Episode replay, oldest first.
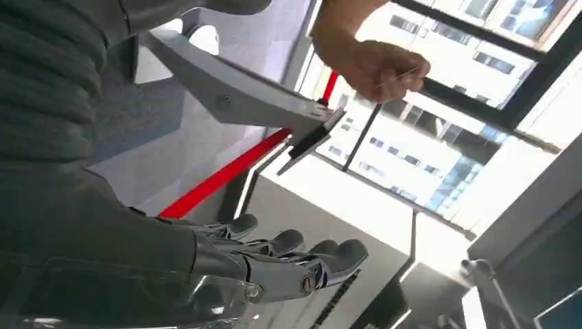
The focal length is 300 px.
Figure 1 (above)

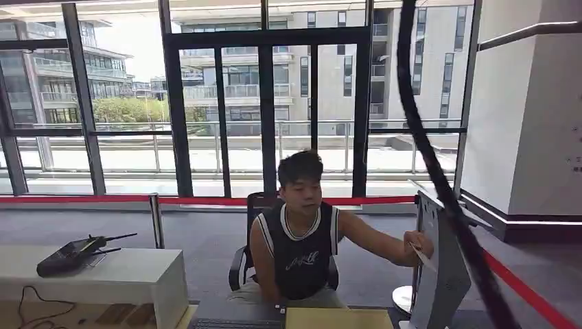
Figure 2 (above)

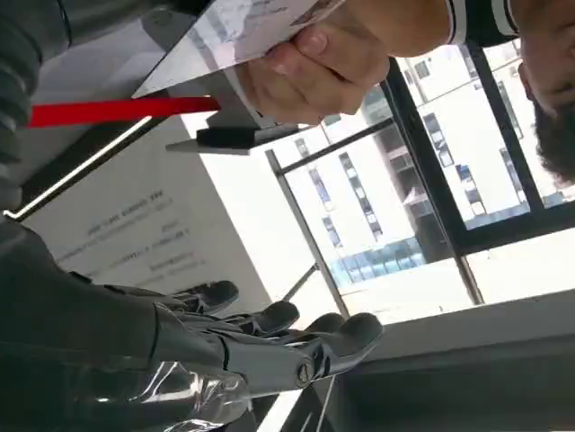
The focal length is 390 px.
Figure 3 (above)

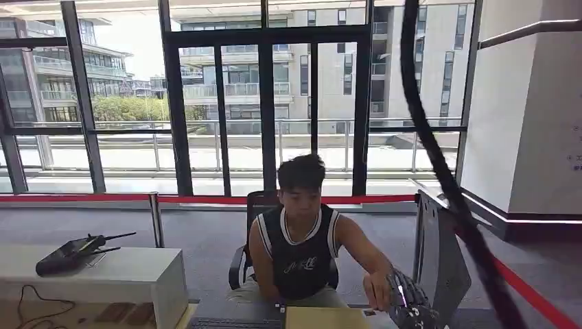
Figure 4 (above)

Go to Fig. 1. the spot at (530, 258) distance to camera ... 2.78 metres
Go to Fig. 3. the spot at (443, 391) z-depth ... 3.11 metres
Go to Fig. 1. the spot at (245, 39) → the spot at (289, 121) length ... 1.31 metres
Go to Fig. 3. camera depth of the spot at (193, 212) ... 3.20 metres
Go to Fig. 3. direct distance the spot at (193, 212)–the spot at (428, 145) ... 1.97 metres
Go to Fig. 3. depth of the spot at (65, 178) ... 3.63 metres
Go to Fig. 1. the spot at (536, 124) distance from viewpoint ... 2.84 metres
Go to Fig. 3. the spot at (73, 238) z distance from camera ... 3.79 metres
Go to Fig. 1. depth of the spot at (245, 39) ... 2.28 metres
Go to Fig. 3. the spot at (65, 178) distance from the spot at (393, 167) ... 3.05 metres
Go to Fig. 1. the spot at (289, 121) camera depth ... 1.28 metres
